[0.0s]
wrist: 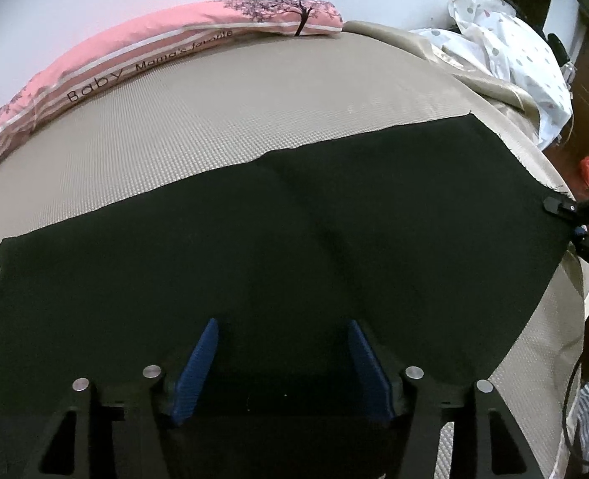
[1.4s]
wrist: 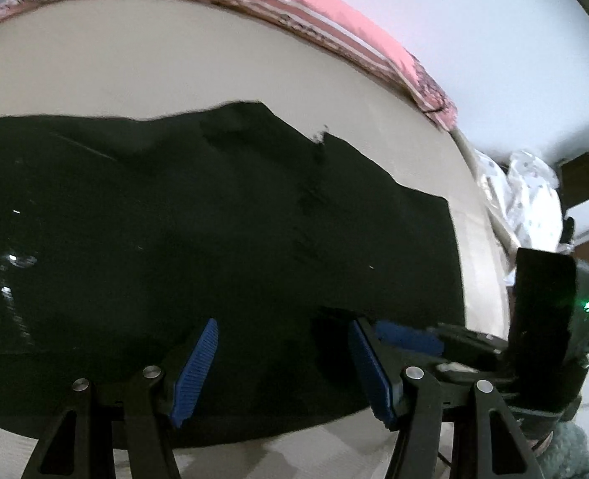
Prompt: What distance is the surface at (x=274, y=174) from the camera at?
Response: 7.7 in

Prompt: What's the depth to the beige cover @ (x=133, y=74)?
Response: 6.4 in

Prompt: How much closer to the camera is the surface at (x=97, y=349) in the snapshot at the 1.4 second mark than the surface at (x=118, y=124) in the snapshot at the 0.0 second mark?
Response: 4.6 in

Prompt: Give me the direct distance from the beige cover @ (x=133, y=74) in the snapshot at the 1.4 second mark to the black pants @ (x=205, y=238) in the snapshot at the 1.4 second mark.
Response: 6.8 in

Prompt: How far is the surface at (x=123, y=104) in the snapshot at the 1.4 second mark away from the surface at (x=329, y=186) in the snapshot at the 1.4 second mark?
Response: 7.5 in

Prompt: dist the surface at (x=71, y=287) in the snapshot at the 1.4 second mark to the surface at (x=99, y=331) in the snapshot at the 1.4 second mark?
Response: 1.1 in

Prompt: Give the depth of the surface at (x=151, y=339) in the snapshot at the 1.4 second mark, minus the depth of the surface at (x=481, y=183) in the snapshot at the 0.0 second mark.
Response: -2.9 in

